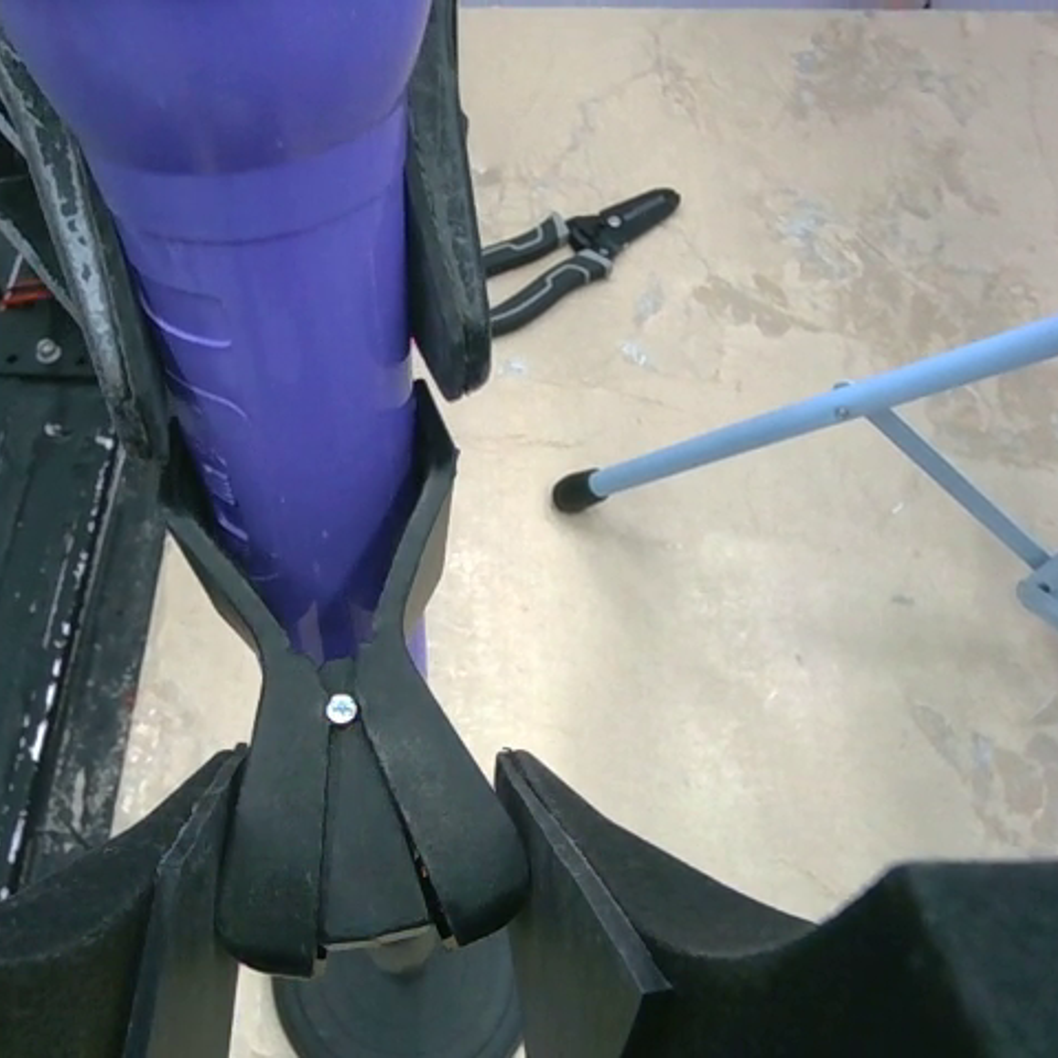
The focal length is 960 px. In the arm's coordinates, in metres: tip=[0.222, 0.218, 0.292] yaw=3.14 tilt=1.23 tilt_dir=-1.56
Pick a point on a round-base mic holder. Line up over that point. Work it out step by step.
Round-base mic holder: at (415, 1001)
Where the gripper would land: (374, 776)
Gap right in the picture ≈ 0.005 m
Gap up in the picture ≈ -0.018 m
Picture right, in the arm's axes = (cos(yaw), sin(yaw)) = (cos(3.14), sin(3.14)) = (-1.000, 0.002)
Picture up, in the arm's axes = (-sin(yaw), cos(yaw)) = (-0.002, -1.000)
Move = gap right × picture right + gap up × picture up = 0.005 × (-1.000, 0.002) + (-0.018) × (-0.002, -1.000) = (-0.005, 0.018) m
New position = tip + move = (0.222, 0.218) + (-0.005, 0.018) = (0.217, 0.236) m
Length of the move = √((-0.005)² + 0.018²) = 0.019 m
Already lined up (within 0.02 m)? 0.019 < 0.02, so yes
